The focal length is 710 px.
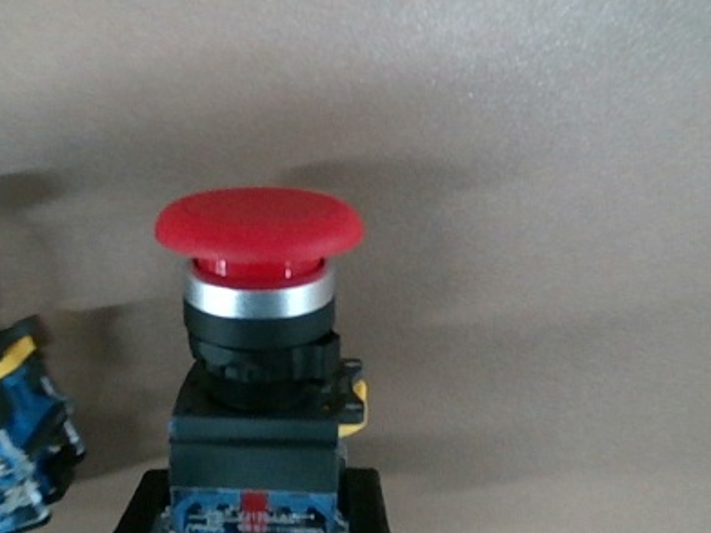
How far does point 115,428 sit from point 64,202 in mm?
60

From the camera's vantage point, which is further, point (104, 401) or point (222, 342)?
point (104, 401)

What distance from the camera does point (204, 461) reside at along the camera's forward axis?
0.136 m

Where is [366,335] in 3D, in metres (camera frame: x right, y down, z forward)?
(0.002, 0.017, 0.172)

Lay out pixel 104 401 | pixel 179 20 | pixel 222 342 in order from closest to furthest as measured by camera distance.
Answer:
pixel 222 342 < pixel 179 20 < pixel 104 401

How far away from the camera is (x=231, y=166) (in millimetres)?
161

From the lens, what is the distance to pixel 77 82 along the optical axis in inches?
6.14

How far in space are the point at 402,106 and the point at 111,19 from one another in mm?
68

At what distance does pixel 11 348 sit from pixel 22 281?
0.061ft

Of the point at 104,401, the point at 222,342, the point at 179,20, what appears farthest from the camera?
the point at 104,401

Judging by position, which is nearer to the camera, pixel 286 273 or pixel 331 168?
pixel 286 273

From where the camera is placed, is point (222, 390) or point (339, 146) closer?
point (222, 390)

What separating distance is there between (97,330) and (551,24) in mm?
128

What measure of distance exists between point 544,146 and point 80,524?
0.504ft

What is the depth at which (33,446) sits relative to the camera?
15.8 cm

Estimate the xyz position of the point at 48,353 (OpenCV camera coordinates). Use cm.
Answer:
(-7.8, 2.2, 17.4)

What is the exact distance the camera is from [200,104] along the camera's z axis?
15.7 cm

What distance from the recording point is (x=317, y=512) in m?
0.139

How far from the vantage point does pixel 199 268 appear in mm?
135

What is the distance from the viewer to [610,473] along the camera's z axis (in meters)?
0.180

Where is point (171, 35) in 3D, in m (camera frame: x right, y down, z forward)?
(-0.041, -0.052, 0.153)

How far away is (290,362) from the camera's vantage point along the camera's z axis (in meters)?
0.135
